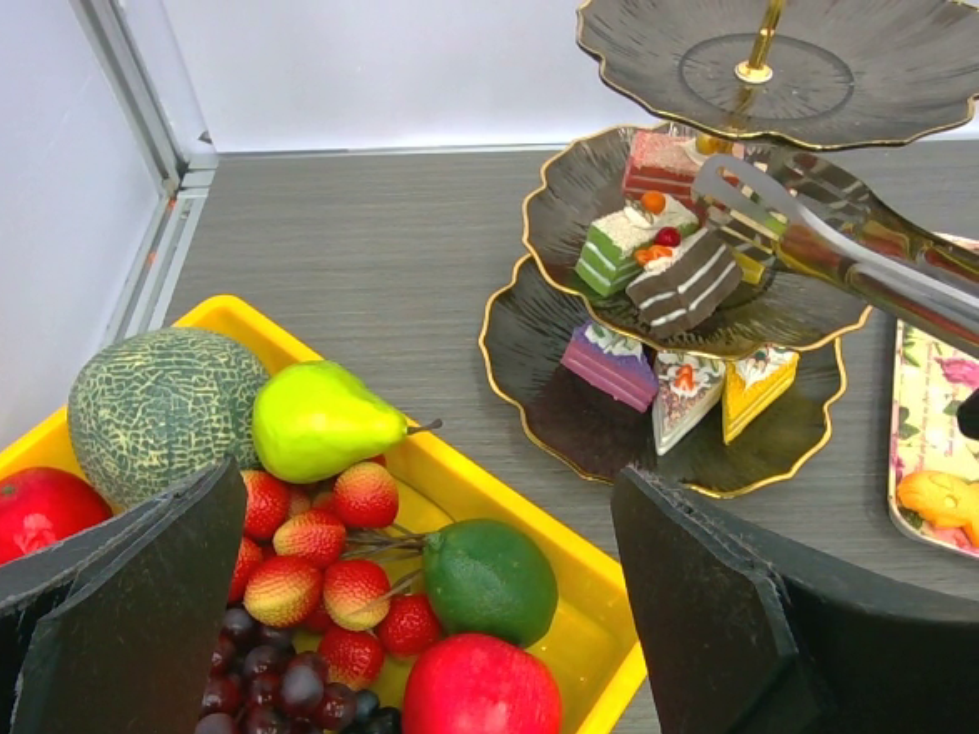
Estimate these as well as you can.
- Before grasping the flowered tray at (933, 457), does the gripper need to go left?
- no
- In this wrist-cam shot, is the melon on the left or the right side of the fingers? Reply in plain English.
- Looks like left.
- How far forward until the jaws are level with the melon? Round it. Reply in plain English.
- 15 cm.
